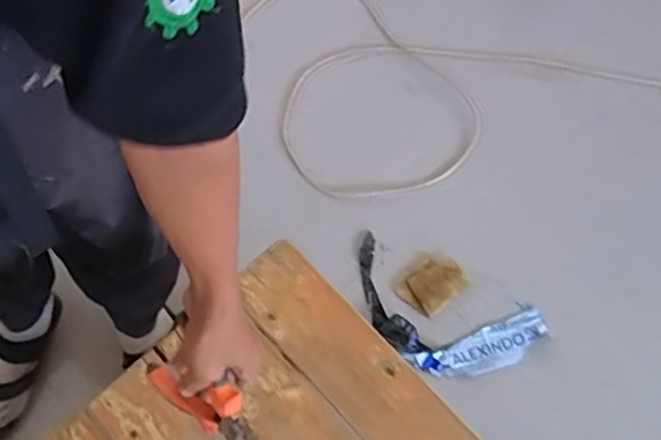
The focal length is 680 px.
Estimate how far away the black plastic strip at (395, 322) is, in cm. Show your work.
Edge pixels: (364, 233), (422, 351)
Physical span ~ 23.1 cm
Span in the image = sqrt((422 - 364)**2 + (351 - 233)**2) = 131 px
Distance from the camera = focal length * physical span / span in the image = 680 * 23.1 / 131 = 119.9 cm
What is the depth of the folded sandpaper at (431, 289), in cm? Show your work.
Edge pixels: (409, 305), (454, 260)
Physical span ~ 11.3 cm
Span in the image = sqrt((454 - 409)**2 + (305 - 260)**2) = 64 px
Distance from the camera = focal length * physical span / span in the image = 680 * 11.3 / 64 = 120.1 cm
